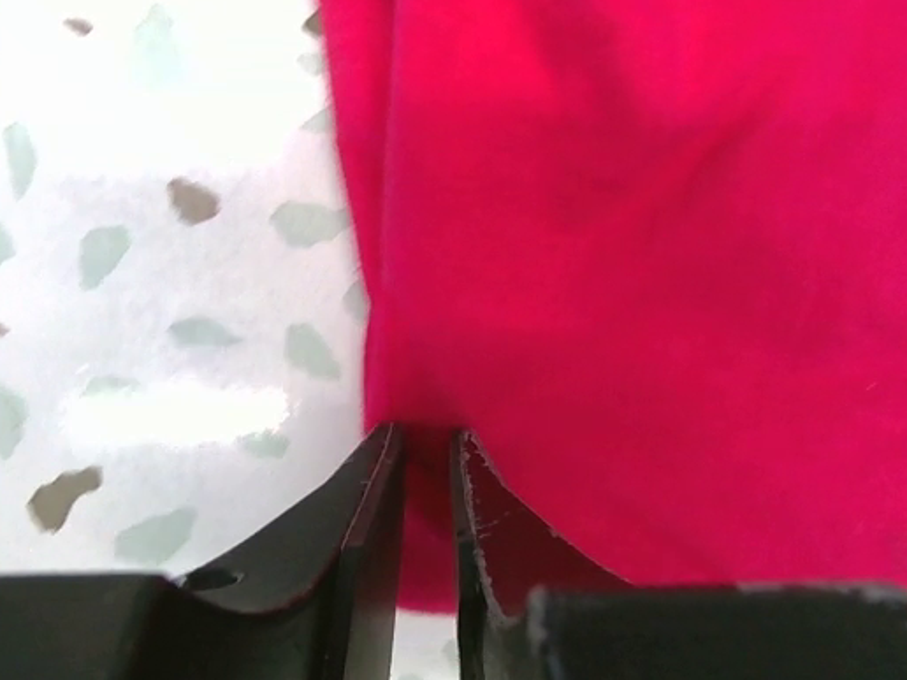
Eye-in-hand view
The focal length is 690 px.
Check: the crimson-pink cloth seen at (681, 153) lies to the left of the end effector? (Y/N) N.
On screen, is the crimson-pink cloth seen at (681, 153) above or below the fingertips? Above.
